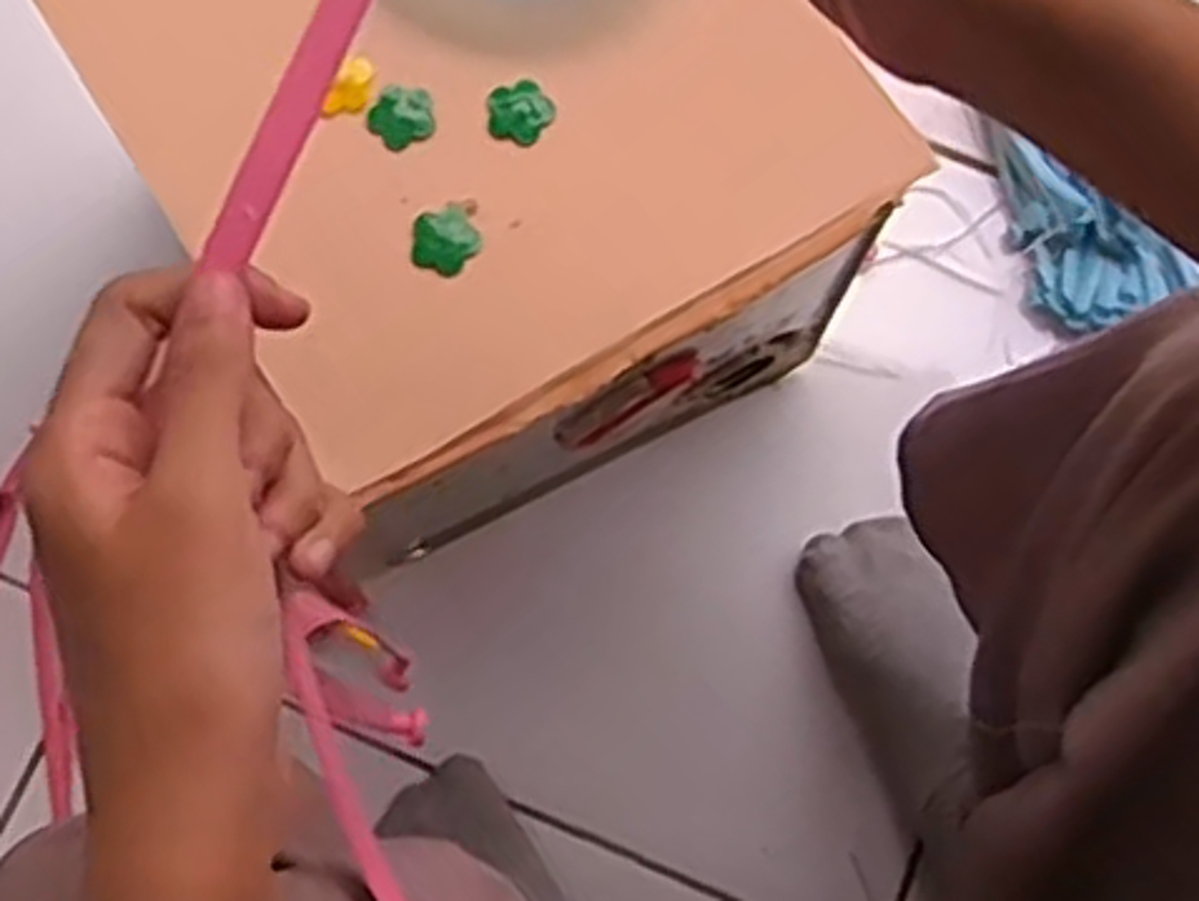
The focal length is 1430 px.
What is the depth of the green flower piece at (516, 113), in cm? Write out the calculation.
Edges: (486, 113), (556, 113)
Actual size ≈ 2.5 cm
Apparent size = 556 - 486 = 70 px
Distance from the camera = focal length × actual size / apparent size = 1430 × 2.5 / 70 = 51.1 cm
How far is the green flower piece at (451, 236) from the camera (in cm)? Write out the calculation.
Edges: (449, 203), (449, 278)
Actual size ≈ 2.6 cm
Apparent size = 278 - 203 = 75 px
Distance from the camera = focal length × actual size / apparent size = 1430 × 2.6 / 75 = 49.6 cm
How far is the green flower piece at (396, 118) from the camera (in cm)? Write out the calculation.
Edges: (365, 119), (436, 120)
Actual size ≈ 2.5 cm
Apparent size = √((436 - 365)² + (120 - 119)²) = 71 px
Distance from the camera = focal length × actual size / apparent size = 1430 × 2.5 / 71 = 50.4 cm
